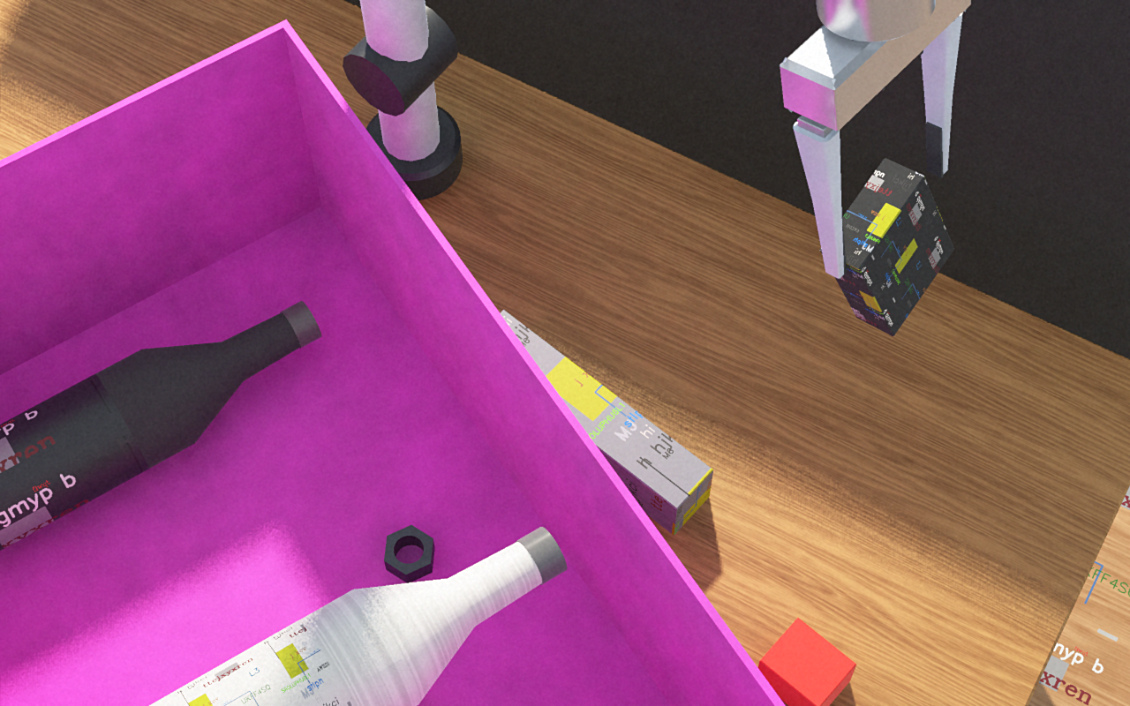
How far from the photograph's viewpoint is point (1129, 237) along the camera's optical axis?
4.834 feet

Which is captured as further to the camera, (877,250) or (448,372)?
(448,372)

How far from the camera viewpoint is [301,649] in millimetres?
1036

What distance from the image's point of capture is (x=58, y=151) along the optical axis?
47.76 inches

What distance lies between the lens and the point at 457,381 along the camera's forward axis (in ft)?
4.34

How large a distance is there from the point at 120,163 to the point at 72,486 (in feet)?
0.72

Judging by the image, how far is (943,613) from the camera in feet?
4.19

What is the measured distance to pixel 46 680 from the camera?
1.25 m

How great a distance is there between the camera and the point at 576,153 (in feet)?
4.79

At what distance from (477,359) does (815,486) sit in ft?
0.88

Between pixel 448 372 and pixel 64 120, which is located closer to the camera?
pixel 448 372

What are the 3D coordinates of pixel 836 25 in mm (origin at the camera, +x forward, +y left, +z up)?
(965, -140, 169)

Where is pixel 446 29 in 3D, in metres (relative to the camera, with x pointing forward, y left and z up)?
(1.329, 0.084, 0.230)

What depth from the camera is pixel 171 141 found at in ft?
4.17

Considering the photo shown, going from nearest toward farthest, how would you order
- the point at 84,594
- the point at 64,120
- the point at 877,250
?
the point at 877,250 → the point at 84,594 → the point at 64,120

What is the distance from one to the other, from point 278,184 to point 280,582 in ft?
0.98

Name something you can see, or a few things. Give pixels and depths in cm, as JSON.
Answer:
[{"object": "block", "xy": [806, 667], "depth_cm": 122.3}, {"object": "bottle", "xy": [376, 638], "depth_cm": 103.9}]

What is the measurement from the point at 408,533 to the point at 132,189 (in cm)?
30.3
